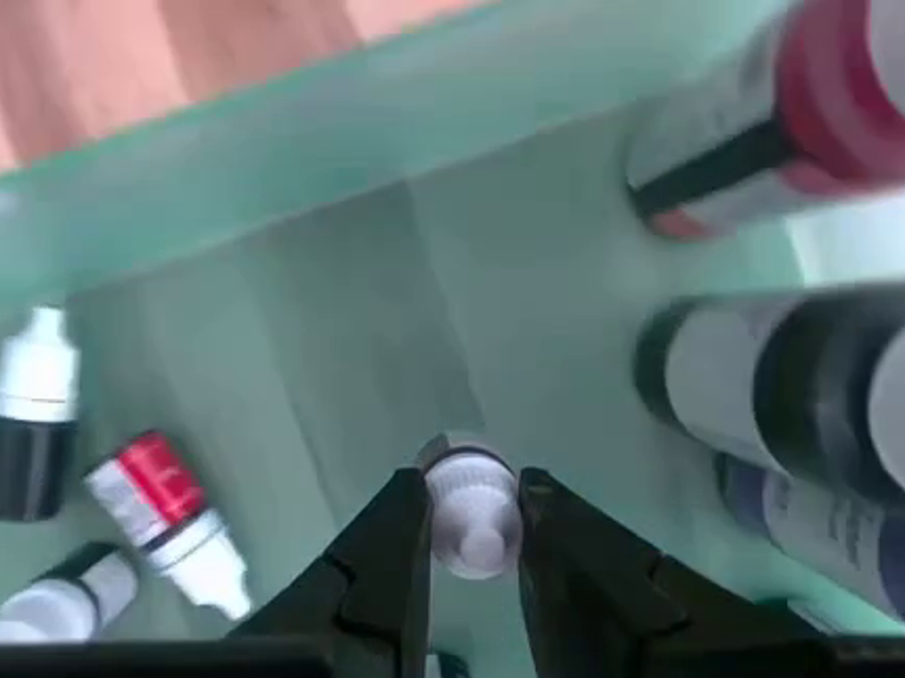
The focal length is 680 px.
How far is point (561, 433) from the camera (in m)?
0.171
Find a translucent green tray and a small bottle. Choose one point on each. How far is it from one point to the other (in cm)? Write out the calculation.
Translucent green tray: at (355, 265), depth ≈ 16.7 cm
Small bottle: at (34, 395), depth ≈ 15.0 cm
Offset in the image plane ≈ 7.6 cm
Depth offset = 16.7 − 15.0 = 1.7 cm
Straight-line distance = √(offset in the image plane² + depth offset²) = √(7.6² + 1.7²) = 7.8 cm
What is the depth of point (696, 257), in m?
0.168
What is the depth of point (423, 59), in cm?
11.0
